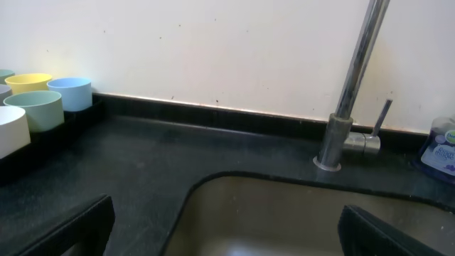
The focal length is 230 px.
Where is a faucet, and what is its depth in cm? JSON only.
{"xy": [340, 139], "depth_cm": 37.8}
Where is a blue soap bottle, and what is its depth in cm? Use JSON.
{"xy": [435, 160], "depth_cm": 40.3}
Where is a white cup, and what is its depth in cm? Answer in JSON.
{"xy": [15, 135], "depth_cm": 31.5}
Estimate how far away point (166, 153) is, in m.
0.415
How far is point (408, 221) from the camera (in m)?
0.360
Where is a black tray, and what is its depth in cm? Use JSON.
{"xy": [50, 141], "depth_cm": 37.4}
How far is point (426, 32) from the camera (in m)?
0.396
